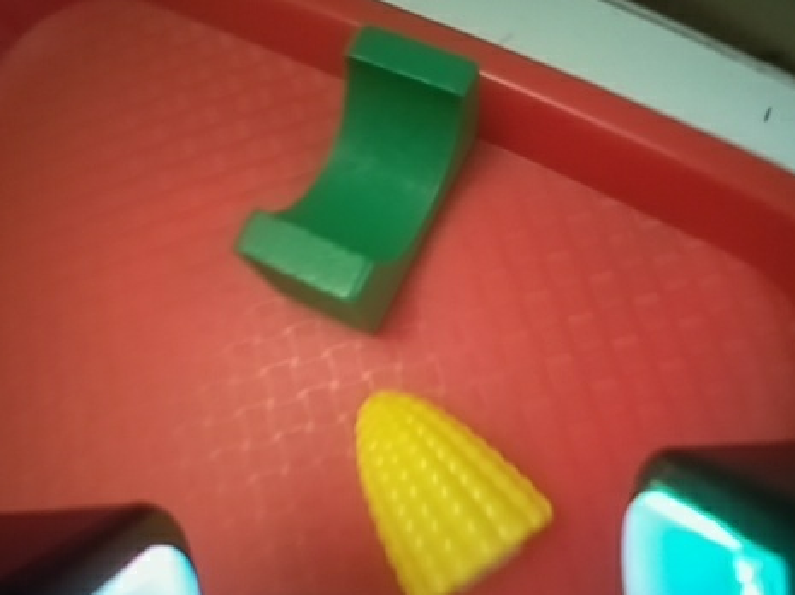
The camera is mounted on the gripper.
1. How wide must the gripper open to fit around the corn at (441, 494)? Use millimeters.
28 mm, roughly.
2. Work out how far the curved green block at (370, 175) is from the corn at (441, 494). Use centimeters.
Roughly 7.7 cm.
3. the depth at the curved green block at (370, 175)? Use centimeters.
Around 13.7 cm.
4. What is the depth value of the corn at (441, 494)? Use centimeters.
10.5 cm from the camera.
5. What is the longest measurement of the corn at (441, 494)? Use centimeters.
Estimated 4.3 cm.
